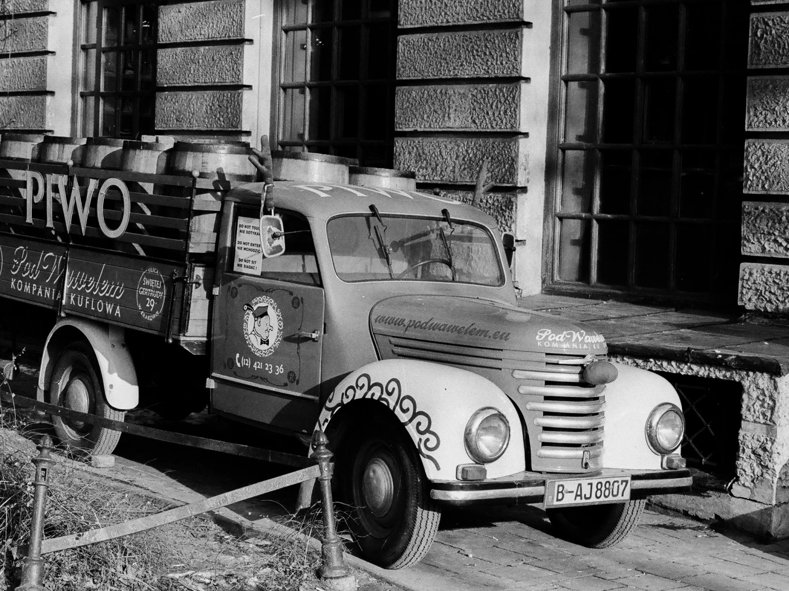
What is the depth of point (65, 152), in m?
9.203
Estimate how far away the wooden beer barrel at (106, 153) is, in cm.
870.3
